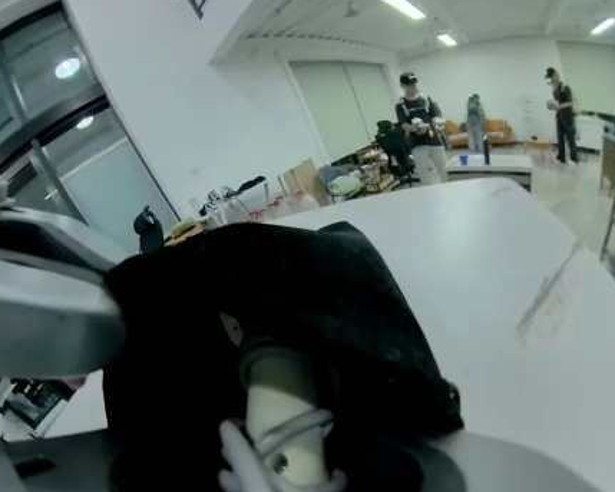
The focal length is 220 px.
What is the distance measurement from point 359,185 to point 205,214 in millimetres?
2112

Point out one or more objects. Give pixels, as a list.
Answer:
- bag (298, 290)

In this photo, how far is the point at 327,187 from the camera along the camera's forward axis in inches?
124.48

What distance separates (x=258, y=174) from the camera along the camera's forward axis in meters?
2.73

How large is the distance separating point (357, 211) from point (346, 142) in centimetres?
405.7

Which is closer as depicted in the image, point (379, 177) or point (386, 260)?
point (386, 260)

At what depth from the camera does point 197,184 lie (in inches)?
88.86

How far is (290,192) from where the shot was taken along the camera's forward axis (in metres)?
2.66

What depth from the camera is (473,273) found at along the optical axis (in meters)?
0.18

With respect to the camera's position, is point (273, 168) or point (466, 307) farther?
point (273, 168)

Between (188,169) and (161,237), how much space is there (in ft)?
3.83

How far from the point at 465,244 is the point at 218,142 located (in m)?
2.73

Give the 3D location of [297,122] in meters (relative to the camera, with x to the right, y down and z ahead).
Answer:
(-0.119, -1.788, 3.058)

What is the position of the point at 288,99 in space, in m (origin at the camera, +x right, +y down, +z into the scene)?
(-0.226, -2.094, 2.931)

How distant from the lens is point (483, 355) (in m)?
0.11

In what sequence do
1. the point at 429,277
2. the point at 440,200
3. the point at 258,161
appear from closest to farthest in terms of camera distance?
the point at 429,277 < the point at 440,200 < the point at 258,161

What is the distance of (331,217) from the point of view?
0.44 m

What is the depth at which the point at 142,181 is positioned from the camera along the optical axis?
6.919 feet
